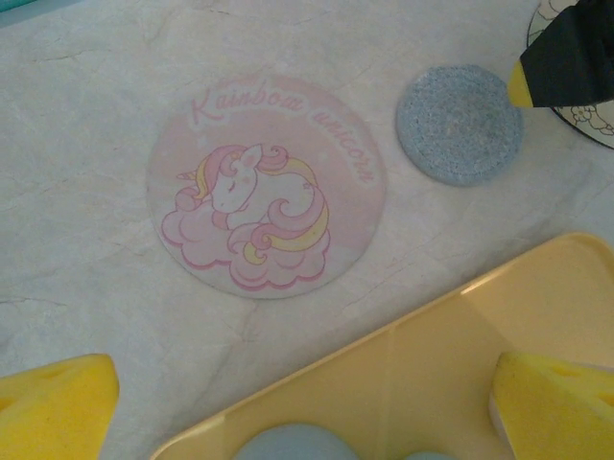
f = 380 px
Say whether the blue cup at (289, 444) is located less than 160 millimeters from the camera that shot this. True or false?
false
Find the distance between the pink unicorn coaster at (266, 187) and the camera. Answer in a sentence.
Looking through the camera, the pink unicorn coaster at (266, 187) is about 291 millimeters away.
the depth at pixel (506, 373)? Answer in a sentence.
As far as I can tell, pixel (506, 373) is 88 millimeters from the camera.
